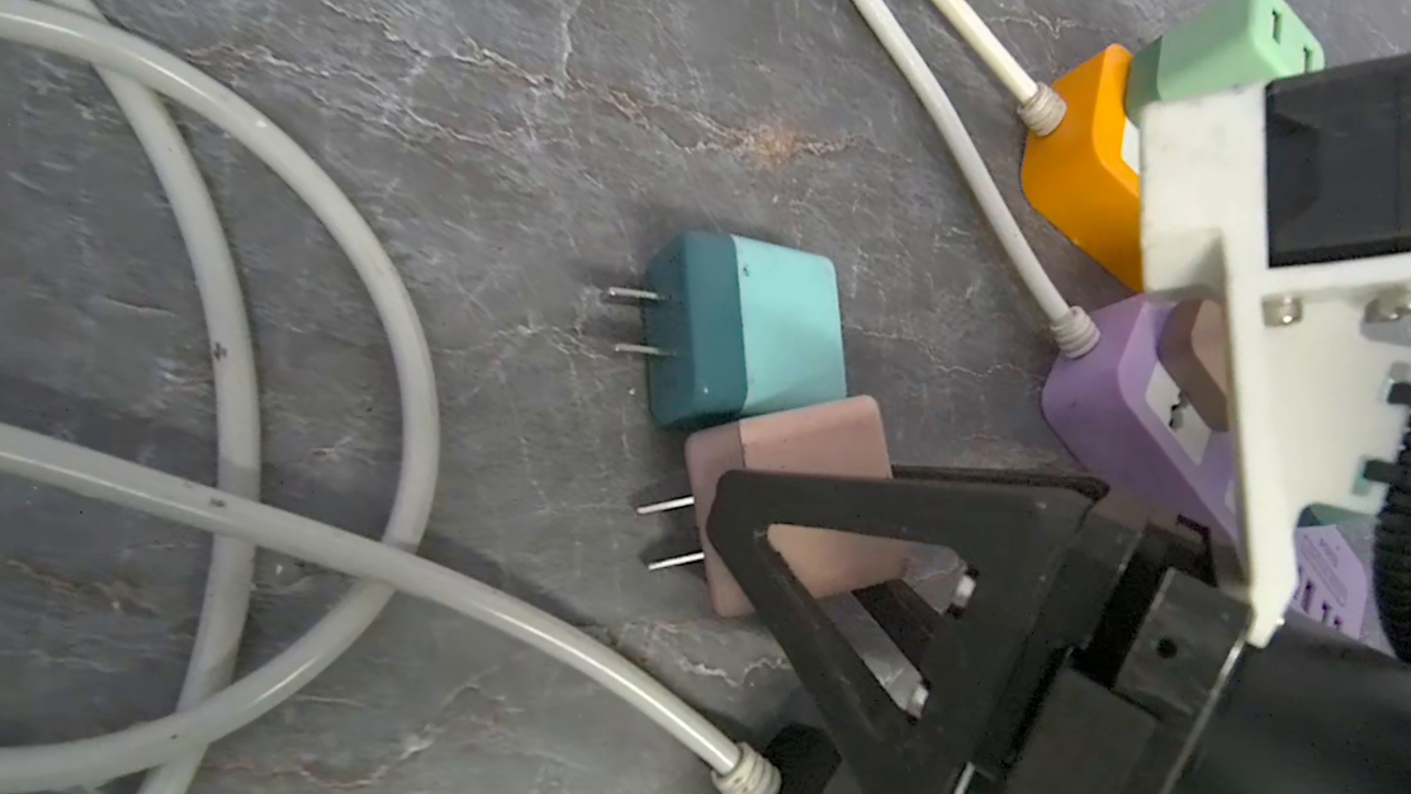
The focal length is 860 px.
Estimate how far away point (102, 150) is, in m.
0.16
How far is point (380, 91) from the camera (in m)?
0.19
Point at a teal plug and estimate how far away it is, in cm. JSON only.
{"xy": [742, 349], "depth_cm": 20.3}
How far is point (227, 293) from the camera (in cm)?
16.7
